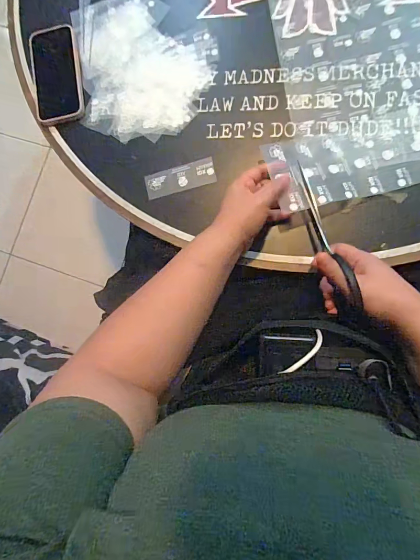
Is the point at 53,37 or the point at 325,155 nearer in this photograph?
the point at 325,155

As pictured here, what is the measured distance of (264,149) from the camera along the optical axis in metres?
0.432

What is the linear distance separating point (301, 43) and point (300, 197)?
0.242m

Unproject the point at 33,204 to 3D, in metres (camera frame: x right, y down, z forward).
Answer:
(-0.648, -0.278, 1.190)

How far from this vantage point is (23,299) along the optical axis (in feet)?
4.009

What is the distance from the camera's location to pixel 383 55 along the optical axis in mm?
445

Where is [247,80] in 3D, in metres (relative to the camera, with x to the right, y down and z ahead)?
(0.055, -0.290, 0.471)

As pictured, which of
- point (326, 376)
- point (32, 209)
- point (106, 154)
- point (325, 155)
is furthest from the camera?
point (32, 209)

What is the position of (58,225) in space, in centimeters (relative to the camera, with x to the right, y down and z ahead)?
(-58.8, -21.1, 125.8)

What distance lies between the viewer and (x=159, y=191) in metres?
0.473

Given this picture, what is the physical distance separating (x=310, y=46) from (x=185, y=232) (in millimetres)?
319

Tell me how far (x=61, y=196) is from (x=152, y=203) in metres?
0.923

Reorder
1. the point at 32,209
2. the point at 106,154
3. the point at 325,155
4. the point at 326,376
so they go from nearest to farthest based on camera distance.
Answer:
the point at 326,376 < the point at 325,155 < the point at 106,154 < the point at 32,209

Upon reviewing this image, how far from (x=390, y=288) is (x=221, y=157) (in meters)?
0.282

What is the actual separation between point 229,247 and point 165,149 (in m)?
0.208

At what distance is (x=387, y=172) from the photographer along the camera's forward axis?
0.427m

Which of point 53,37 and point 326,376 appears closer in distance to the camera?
point 326,376

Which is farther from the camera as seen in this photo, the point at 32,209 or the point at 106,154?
the point at 32,209

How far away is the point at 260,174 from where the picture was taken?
1.357 ft

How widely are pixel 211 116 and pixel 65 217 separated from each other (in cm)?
96.9

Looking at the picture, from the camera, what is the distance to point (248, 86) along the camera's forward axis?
0.469 metres

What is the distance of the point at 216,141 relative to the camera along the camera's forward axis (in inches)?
18.46

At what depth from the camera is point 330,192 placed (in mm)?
413
